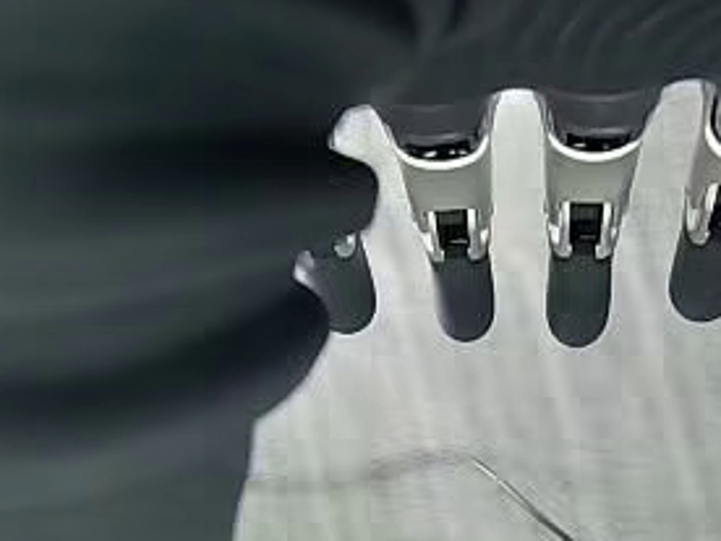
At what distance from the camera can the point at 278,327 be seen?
0.072m

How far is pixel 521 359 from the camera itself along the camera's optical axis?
754mm

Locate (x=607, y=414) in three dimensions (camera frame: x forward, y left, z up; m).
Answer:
(0.686, -0.212, -0.121)

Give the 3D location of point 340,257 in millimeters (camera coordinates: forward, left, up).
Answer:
(159, 3, 2)

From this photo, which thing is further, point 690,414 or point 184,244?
point 690,414

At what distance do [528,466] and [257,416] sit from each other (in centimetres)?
69.7

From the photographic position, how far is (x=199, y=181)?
2.38 inches

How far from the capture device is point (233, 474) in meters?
0.074

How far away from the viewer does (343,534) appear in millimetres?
865

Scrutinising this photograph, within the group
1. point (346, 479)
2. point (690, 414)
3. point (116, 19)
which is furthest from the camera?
point (346, 479)

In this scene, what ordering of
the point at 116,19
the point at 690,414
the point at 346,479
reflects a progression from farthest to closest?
the point at 346,479 > the point at 690,414 > the point at 116,19

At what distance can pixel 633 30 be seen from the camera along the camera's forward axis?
3.27 inches

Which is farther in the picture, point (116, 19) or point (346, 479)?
point (346, 479)

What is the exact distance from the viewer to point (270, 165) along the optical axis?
0.212ft

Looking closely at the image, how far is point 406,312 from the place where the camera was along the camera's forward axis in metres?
0.852

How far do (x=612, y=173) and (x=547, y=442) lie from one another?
1.978 ft

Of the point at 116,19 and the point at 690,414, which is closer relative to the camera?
the point at 116,19

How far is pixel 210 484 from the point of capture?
70 millimetres

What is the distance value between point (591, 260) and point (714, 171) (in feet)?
0.144

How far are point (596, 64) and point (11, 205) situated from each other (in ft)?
0.194

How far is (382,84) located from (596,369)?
2.180 feet

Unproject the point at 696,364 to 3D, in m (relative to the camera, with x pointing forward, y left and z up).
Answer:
(0.638, -0.271, -0.072)
